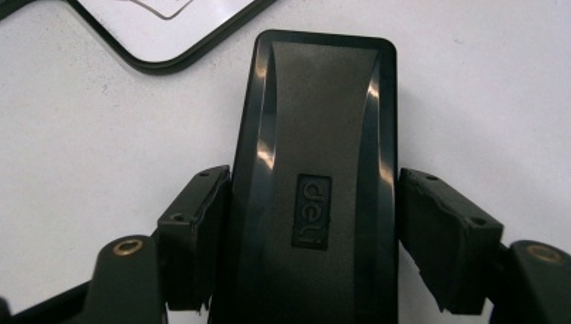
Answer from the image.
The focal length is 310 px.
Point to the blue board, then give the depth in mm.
I don't see the blue board anywhere in the frame.
Find a black eraser. Give the pixel, then the depth in mm.
(316, 186), 81 millimeters
